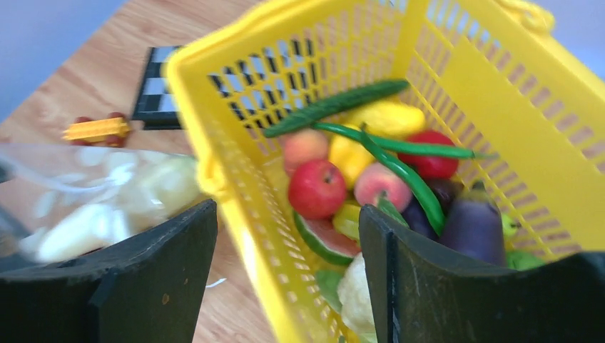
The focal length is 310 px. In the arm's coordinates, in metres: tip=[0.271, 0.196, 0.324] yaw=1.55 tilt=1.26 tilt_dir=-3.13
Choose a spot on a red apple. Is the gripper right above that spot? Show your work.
Red apple: pixel (315, 187)
Spot straight below the gripper: (317, 263)
Error right in the picture: about 0.003 m
Error up in the picture: about 0.080 m
Picture right, in the arm's axes = (cos(yaw), sin(yaw)) = (cos(1.55), sin(1.55)) = (0.021, 1.000)
Picture up, in the arm's axes = (-sin(yaw), cos(yaw)) = (-1.000, 0.021)
Move = error right * picture right + error up * picture up = 0.003 * (0.021, 1.000) + 0.080 * (-1.000, 0.021) = (-0.080, 0.005) m
Target = tip + move = (0.271, 0.196) + (-0.080, 0.005) = (0.191, 0.201) m
Distance to move = sqrt((-0.080)^2 + 0.005^2) = 0.080 m
Lined up (within 0.02 m)? 0.080 >= 0.02, so no
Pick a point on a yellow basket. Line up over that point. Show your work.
Yellow basket: pixel (500, 108)
Spot straight below the gripper: (317, 263)
Error right in the picture: about 0.209 m
Error up in the picture: about 0.146 m
Picture right, in the arm's axes = (cos(yaw), sin(yaw)) = (cos(1.55), sin(1.55)) = (0.021, 1.000)
Picture up, in the arm's axes = (-sin(yaw), cos(yaw)) = (-1.000, 0.021)
Move = error right * picture right + error up * picture up = 0.209 * (0.021, 1.000) + 0.146 * (-1.000, 0.021) = (-0.142, 0.212) m
Target = tip + move = (0.271, 0.196) + (-0.142, 0.212) = (0.129, 0.408) m
Distance to move = sqrt((-0.142)^2 + 0.212^2) = 0.255 m
Lined up already (within 0.02 m)? 0.255 >= 0.02, so no
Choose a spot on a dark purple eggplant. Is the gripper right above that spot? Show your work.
Dark purple eggplant: pixel (475, 226)
Spot straight below the gripper: (317, 263)
Error right in the picture: about 0.171 m
Error up in the picture: about 0.026 m
Picture right, in the arm's axes = (cos(yaw), sin(yaw)) = (cos(1.55), sin(1.55)) = (0.021, 1.000)
Picture up, in the arm's axes = (-sin(yaw), cos(yaw)) = (-1.000, 0.021)
Move = error right * picture right + error up * picture up = 0.171 * (0.021, 1.000) + 0.026 * (-1.000, 0.021) = (-0.022, 0.172) m
Target = tip + move = (0.271, 0.196) + (-0.022, 0.172) = (0.249, 0.368) m
Distance to move = sqrt((-0.022)^2 + 0.172^2) = 0.173 m
Lined up (within 0.02 m)? 0.173 >= 0.02, so no
